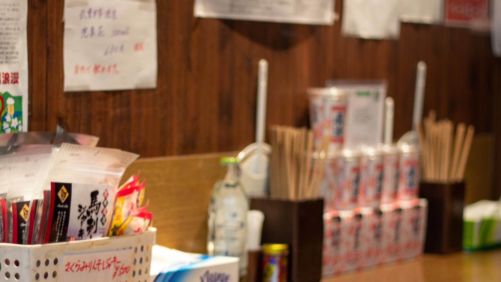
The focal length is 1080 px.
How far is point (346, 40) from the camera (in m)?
1.94
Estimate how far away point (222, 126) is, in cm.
174.6
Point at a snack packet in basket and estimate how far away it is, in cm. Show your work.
Position in the image: (83, 191)
Endpoints: (61, 241), (101, 148)
Size in the image = √((101 - 61)² + (241 - 148)²) = 101 px
Real size ≈ 13.0 cm
Depth = focal length · real size / size in the image = 1080 · 13.0 / 101 = 139.0 cm
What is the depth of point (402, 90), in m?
2.08
